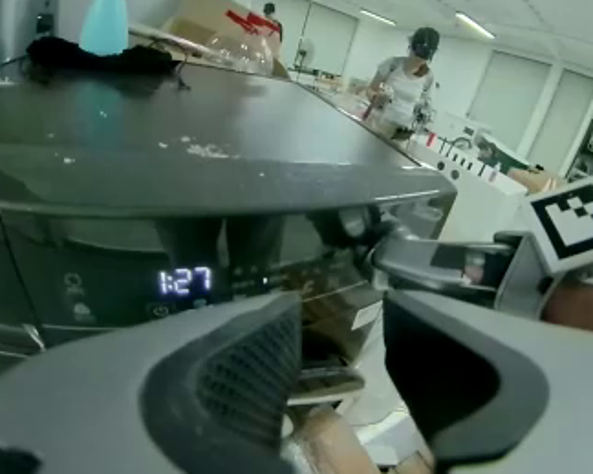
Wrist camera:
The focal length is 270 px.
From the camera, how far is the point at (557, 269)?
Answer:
The z-distance from the camera to the point at (557, 269) is 12 centimeters.
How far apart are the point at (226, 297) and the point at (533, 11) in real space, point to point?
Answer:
Taking depth into account, the point at (226, 297) and the point at (533, 11) are 483 centimeters apart.
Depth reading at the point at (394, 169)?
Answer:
The point at (394, 169) appears at a camera distance of 28 centimeters.
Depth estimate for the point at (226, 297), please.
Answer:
The point at (226, 297) appears at a camera distance of 20 centimeters.
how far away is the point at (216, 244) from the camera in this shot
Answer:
Along the camera's viewing axis, the point at (216, 244) is 17 centimeters out.
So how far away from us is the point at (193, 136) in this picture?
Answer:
The camera sees the point at (193, 136) at a depth of 23 centimeters.
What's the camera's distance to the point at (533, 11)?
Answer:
The range from the camera to the point at (533, 11) is 208 centimeters.
